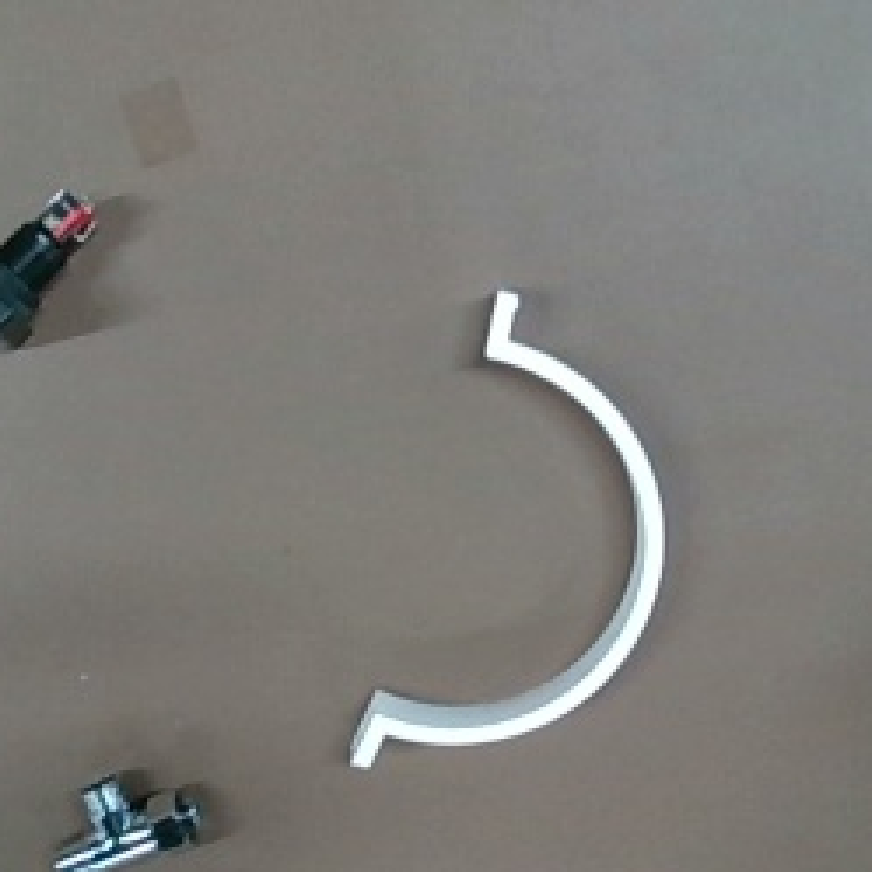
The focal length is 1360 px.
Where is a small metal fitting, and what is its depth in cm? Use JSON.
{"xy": [127, 828], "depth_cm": 55.4}
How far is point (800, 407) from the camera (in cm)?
52.7
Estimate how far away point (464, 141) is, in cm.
51.9
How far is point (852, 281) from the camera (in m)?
0.52
